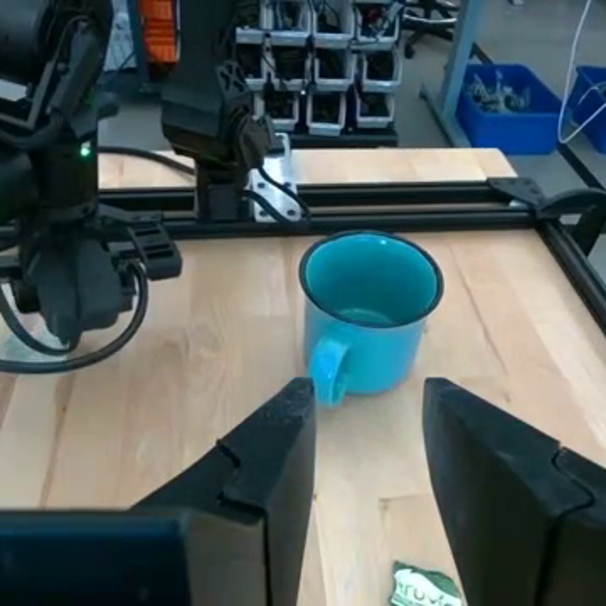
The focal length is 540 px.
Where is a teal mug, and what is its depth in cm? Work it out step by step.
Location: (369, 275)
Opposite edges: (368, 232), (379, 392)
Apparent size = √((379 − 368)² + (392 − 232)²) = 160 px
True size ≈ 13.3 cm
Depth = focal length × true size / apparent size = 540 × 13.3 / 160 = 44.9 cm
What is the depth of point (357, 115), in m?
2.48
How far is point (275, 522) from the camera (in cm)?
6.2
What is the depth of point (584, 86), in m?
2.77
